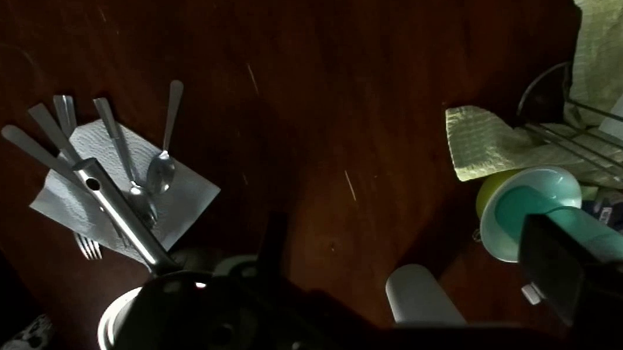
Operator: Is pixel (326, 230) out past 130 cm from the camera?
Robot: No
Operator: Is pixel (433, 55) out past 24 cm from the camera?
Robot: Yes
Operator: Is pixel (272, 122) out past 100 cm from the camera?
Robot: No
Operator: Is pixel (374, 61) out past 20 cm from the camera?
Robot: Yes
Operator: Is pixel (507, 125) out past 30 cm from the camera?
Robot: Yes
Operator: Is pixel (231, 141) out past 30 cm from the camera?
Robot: Yes
